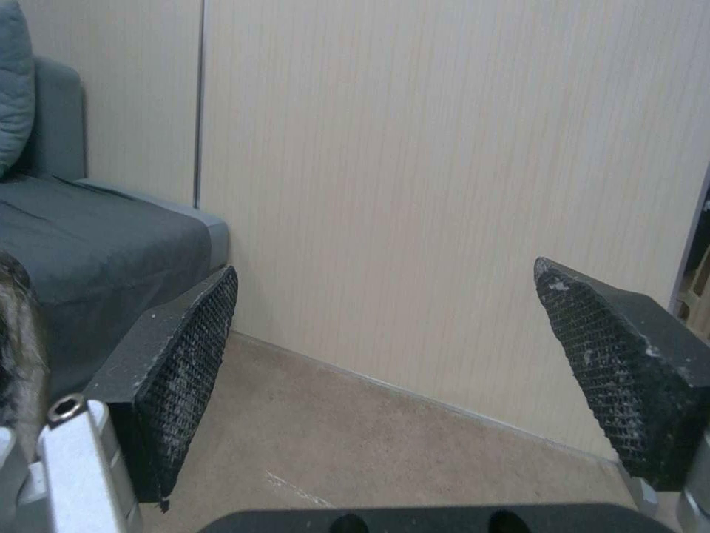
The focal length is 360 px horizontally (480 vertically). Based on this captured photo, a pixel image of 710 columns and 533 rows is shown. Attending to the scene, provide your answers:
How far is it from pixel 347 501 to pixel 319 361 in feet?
1.453

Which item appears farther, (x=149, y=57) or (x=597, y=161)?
(x=149, y=57)

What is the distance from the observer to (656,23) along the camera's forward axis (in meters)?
0.771

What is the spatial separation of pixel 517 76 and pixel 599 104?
19.0cm

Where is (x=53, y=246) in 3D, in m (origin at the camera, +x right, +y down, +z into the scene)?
(-0.580, -0.032, 0.685)

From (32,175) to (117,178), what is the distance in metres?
0.215

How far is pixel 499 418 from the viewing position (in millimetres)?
1024

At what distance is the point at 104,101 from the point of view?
3.851ft

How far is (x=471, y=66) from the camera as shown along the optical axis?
2.907 feet

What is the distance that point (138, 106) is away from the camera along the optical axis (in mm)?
1145

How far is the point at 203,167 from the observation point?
3.688 feet

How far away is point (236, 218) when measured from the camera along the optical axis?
1126 mm

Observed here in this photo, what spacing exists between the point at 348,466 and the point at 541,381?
0.556m

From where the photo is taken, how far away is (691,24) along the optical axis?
0.765 meters

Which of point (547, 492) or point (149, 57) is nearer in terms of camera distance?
point (547, 492)

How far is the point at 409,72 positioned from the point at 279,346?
72.5 cm

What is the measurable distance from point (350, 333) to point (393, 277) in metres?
0.188

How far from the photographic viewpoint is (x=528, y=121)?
0.876 meters

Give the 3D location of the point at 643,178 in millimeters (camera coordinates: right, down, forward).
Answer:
(673, -160, 836)

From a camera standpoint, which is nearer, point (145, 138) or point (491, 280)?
point (491, 280)

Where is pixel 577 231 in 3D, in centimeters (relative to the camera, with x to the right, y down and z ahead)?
(55.0, -7.0, 88.9)
